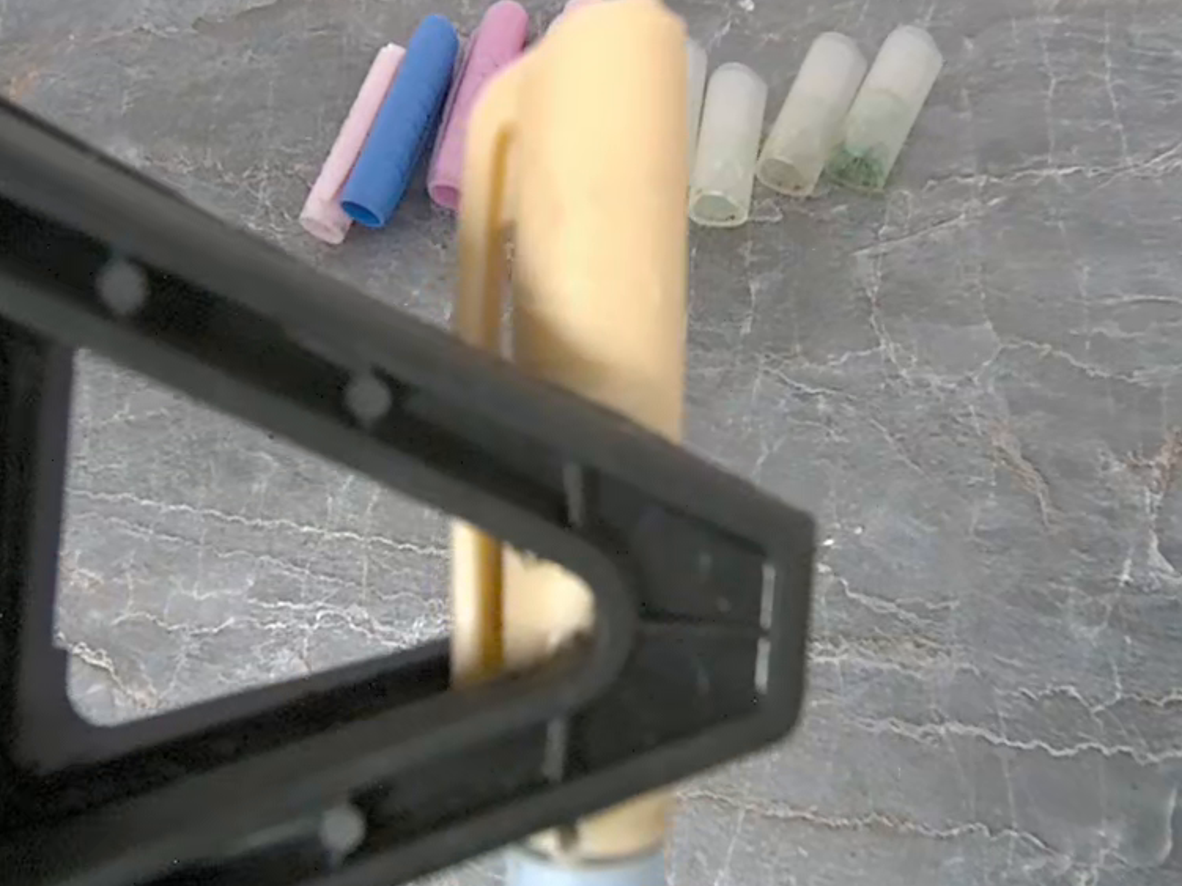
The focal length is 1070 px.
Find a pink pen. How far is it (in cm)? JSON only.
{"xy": [323, 216], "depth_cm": 28.9}
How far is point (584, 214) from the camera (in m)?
0.085
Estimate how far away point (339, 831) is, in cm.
7.2
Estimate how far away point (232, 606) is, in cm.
26.8
